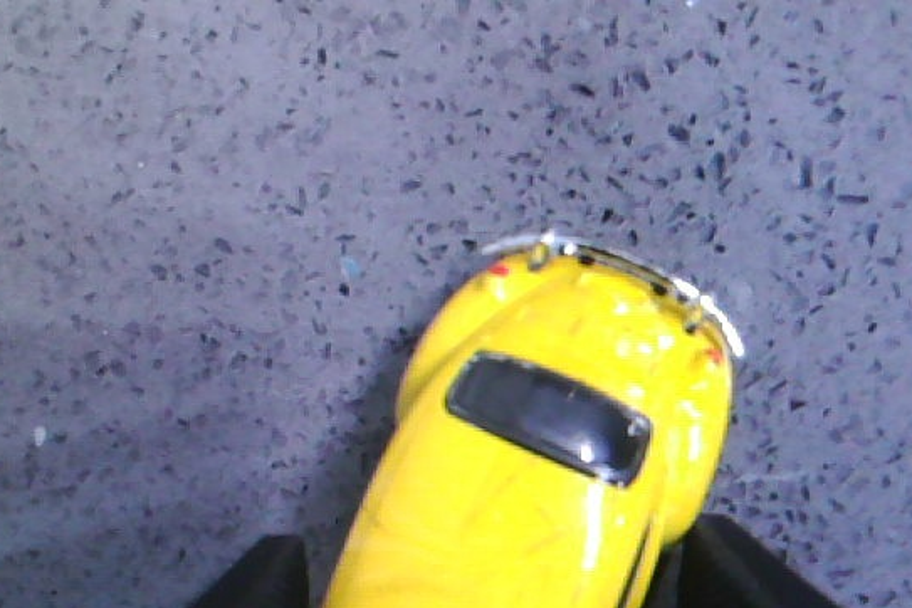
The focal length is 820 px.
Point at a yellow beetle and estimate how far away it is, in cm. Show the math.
Location: (553, 454)
Endpoints: (365, 499), (642, 598)
Size in pixels = √((642 − 365)² + (598 − 499)²) = 294 px
Real size ≈ 3.9 cm
Distance from the camera = focal length × real size / size in pixels = 820 × 3.9 / 294 = 10.9 cm
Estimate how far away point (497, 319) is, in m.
0.114
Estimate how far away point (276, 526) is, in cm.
15.3
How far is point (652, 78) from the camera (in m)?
0.138
